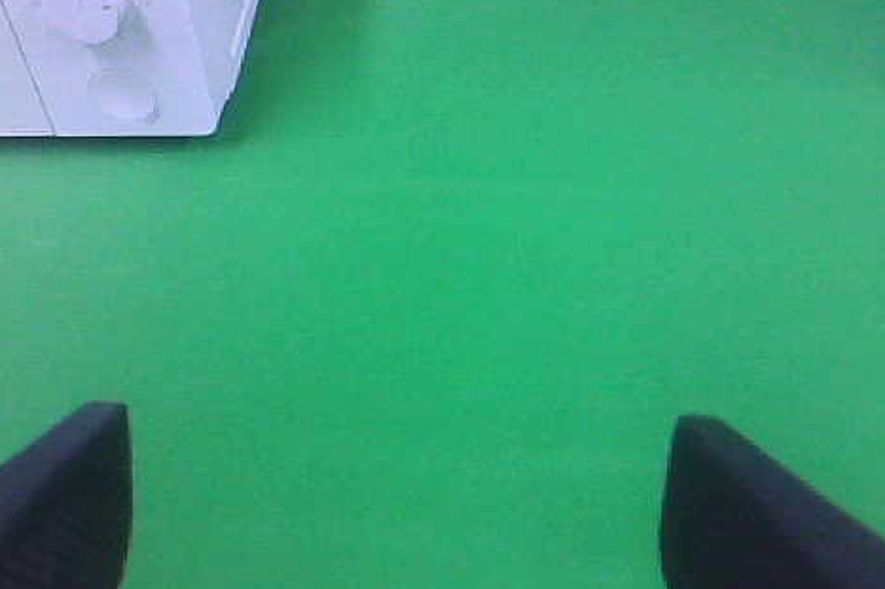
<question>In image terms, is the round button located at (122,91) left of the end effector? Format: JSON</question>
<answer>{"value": true}</answer>
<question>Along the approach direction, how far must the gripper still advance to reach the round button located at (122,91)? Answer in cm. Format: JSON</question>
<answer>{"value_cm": 41.2}</answer>
